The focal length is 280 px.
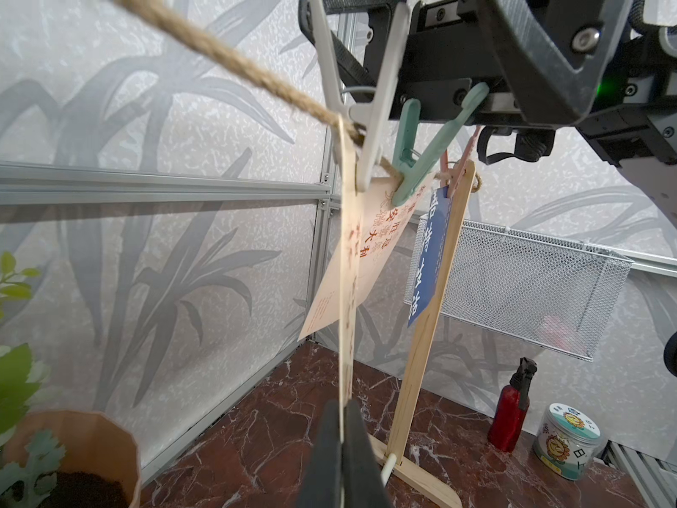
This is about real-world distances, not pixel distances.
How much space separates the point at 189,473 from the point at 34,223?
0.367 metres

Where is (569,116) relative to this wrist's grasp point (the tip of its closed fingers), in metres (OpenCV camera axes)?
(0.088, -0.100, 0.013)

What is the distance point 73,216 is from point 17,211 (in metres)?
0.041

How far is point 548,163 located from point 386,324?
501 millimetres

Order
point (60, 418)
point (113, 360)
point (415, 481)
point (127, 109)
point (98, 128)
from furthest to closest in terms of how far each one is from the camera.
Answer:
point (415, 481) > point (113, 360) > point (127, 109) > point (98, 128) > point (60, 418)

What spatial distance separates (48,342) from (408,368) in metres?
0.443

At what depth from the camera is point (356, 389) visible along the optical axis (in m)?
0.641

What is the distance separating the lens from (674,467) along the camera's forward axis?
56.2 cm

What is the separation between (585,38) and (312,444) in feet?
1.854

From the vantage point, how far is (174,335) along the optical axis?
44.9cm

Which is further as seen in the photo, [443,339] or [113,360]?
[443,339]

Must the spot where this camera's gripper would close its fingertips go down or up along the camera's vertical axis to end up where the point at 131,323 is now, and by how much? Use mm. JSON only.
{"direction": "down", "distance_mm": 37}

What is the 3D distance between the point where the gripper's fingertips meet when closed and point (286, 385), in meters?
0.577

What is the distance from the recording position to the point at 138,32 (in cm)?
31.4

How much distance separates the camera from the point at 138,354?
0.400 metres

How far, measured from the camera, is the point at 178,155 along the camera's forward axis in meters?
0.388

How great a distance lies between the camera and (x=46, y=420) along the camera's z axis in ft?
0.892

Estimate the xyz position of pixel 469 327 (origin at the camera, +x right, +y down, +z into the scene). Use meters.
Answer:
(0.318, 0.168, 0.688)

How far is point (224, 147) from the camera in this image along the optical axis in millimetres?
455

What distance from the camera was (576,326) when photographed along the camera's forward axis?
1.655ft

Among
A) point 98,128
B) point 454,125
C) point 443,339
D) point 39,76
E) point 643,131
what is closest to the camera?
point 454,125

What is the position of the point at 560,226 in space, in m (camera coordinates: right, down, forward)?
(0.457, -0.053, 0.579)

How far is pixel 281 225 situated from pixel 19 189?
1.390ft

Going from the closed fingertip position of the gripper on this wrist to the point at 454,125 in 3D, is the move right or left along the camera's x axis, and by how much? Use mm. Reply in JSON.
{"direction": "right", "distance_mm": 63}

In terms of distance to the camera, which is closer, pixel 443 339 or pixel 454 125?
pixel 454 125

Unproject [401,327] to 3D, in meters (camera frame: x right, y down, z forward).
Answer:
(0.168, 0.183, 0.756)

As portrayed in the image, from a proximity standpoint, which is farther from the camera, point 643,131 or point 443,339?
point 443,339
